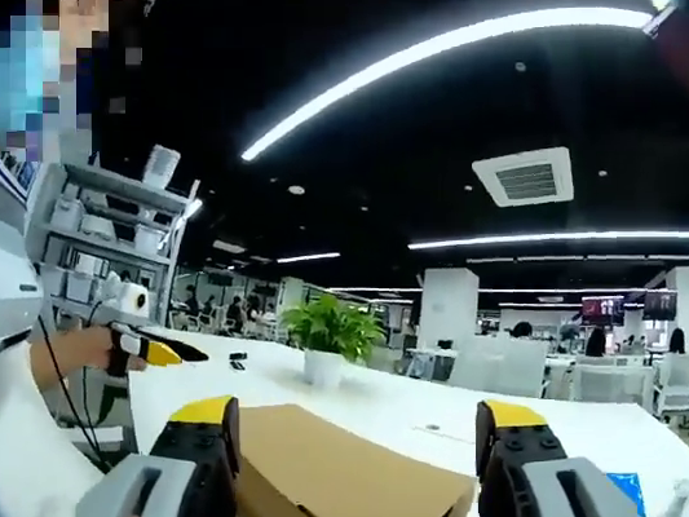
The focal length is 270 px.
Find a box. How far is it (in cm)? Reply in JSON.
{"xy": [357, 513], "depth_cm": 14.4}
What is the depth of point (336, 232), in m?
4.64
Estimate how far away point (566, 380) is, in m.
2.05
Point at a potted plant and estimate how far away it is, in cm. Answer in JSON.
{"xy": [334, 332], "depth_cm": 89.1}
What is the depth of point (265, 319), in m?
5.37
